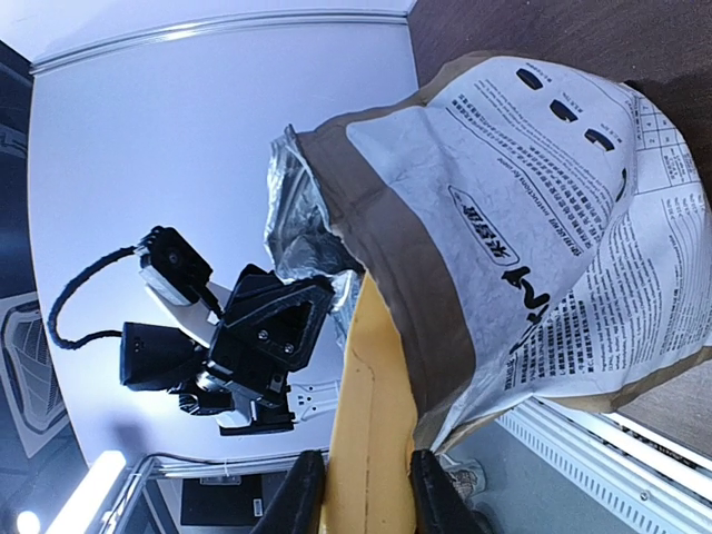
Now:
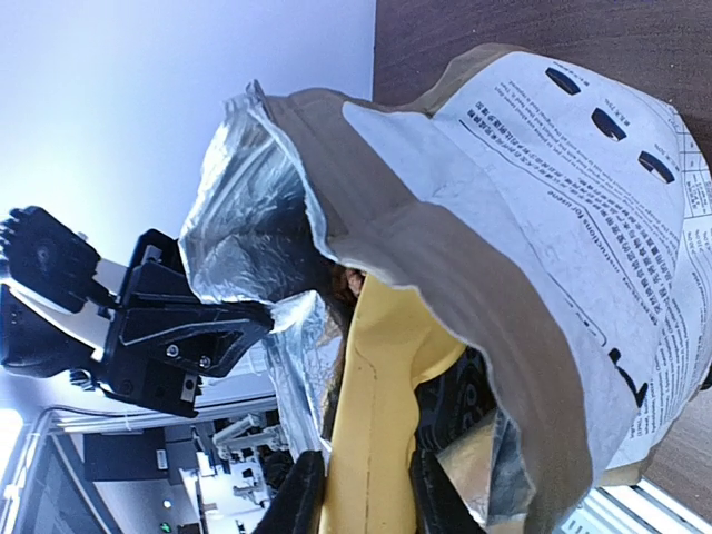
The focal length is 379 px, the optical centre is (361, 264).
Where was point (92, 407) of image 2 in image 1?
[194, 454]
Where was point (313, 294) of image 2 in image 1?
[352, 272]
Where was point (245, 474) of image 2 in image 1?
out of view
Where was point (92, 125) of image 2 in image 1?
[191, 208]
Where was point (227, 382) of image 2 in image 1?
[322, 431]
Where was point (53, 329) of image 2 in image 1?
[175, 335]
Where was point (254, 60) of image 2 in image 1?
hidden
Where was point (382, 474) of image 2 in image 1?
moved
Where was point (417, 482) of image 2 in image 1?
on the gripper
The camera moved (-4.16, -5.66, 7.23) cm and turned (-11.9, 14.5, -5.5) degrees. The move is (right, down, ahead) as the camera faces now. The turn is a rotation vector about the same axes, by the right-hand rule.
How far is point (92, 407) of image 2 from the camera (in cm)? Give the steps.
Same point in image 1: (194, 454)
Lens distortion: too large to triangulate
Depth by eye ≈ 62.4 cm
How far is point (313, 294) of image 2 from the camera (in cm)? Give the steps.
Same point in image 1: (352, 272)
Lens distortion: small
With the camera's turn undone = (352, 272) rotated by (11.9, -14.5, 5.5) degrees = (255, 185)
Disparity in y = 185 - 294 = -109 px
Pixels from centre = 185 - 264 = -79 px
Depth = (focal length * move down - pixels from centre * move ahead) / disparity = (379 * (-5.66) - (-79) * 7.23) / (-109) = (-2145.14 - (-571.17)) / (-109) = -1573.97 / (-109) = 14.4 cm
